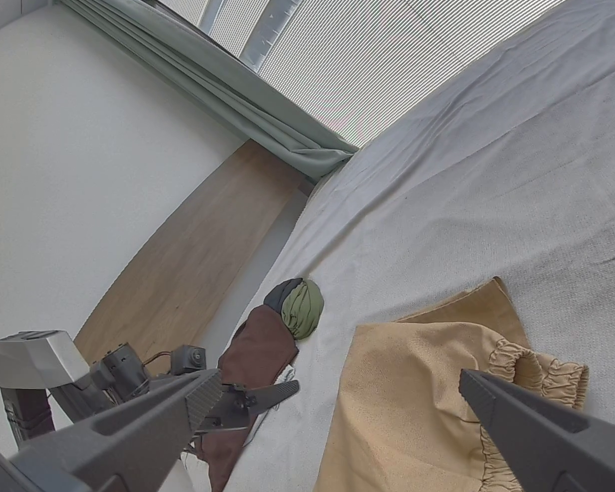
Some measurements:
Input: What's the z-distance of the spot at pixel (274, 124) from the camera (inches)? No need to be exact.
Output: 49
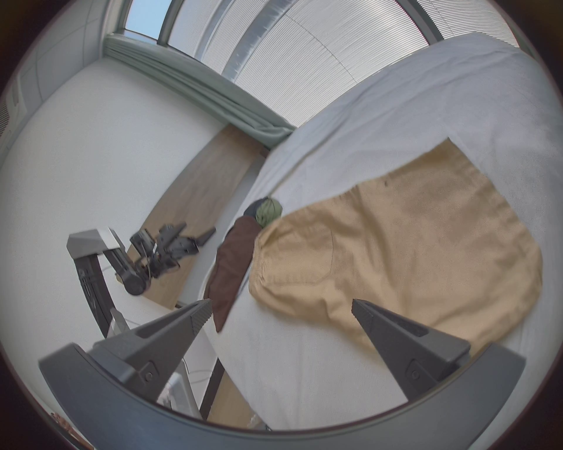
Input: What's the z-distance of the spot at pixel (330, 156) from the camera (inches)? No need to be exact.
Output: 18
